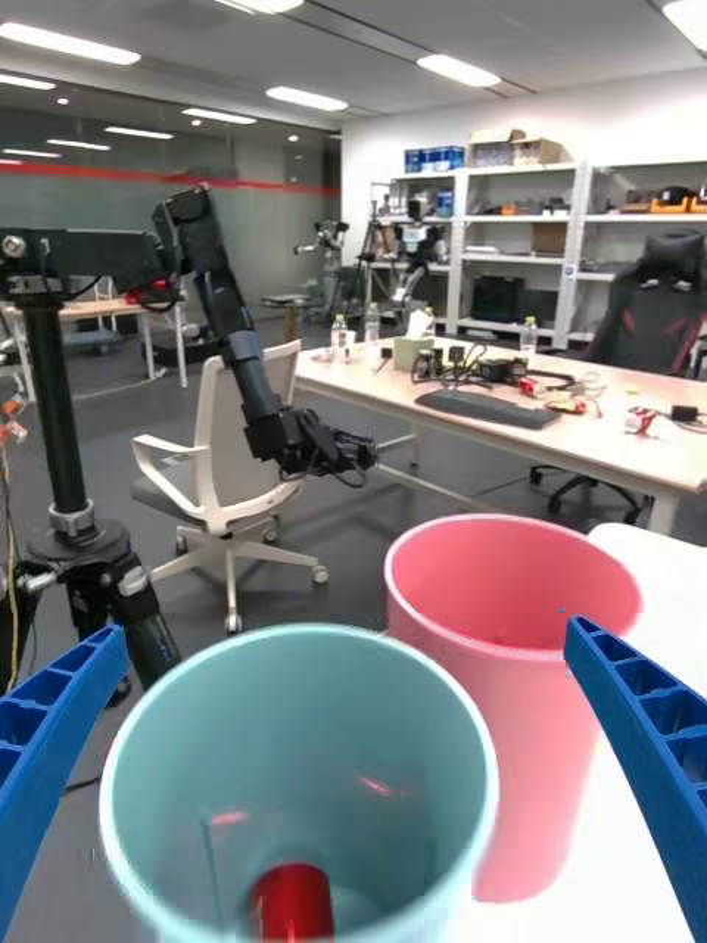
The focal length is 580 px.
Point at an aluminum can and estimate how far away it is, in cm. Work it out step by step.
Location: (292, 902)
Edge pixels: (250, 906), (331, 899)
Span in pixels = √((331 − 250)² + (906 − 899)²) = 81 px
Actual span ≈ 4.4 cm
Depth = focal length × actual span / span in pixels = 580 × 4.4 / 81 = 31.5 cm
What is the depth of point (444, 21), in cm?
468.8
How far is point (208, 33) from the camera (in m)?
5.007
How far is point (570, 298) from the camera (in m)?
6.515
